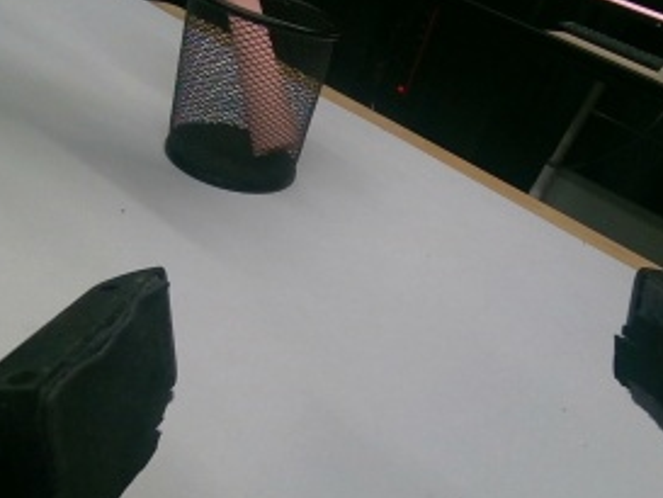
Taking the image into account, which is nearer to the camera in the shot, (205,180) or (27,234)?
(27,234)

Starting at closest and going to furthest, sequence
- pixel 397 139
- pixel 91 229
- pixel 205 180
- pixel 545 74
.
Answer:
pixel 91 229, pixel 205 180, pixel 397 139, pixel 545 74

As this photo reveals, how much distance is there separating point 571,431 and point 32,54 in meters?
0.41

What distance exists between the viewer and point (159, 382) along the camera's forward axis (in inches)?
3.36

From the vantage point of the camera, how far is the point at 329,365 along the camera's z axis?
0.22m

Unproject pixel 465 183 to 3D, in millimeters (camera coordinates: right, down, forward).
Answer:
(112, -55, 439)

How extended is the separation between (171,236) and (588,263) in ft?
0.97

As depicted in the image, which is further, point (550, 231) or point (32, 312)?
point (550, 231)

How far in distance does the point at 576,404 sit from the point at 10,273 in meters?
0.25

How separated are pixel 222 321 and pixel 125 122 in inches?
7.24

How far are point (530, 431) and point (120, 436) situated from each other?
0.19m

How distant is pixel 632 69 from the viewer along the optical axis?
1002mm

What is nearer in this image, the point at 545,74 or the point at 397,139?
the point at 397,139

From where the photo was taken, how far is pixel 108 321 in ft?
0.24

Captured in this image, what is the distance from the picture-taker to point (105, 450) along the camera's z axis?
7.0 cm

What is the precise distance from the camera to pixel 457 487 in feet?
0.61

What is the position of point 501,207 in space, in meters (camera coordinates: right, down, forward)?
(0.137, -0.033, 0.420)

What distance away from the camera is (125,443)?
2.94 inches

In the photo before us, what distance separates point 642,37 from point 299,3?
56.34 inches

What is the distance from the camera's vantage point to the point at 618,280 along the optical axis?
14.71 inches

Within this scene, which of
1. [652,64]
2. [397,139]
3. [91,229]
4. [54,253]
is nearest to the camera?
[54,253]

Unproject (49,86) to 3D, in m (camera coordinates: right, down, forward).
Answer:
(-0.182, -0.105, 0.349)

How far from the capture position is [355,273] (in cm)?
27.9
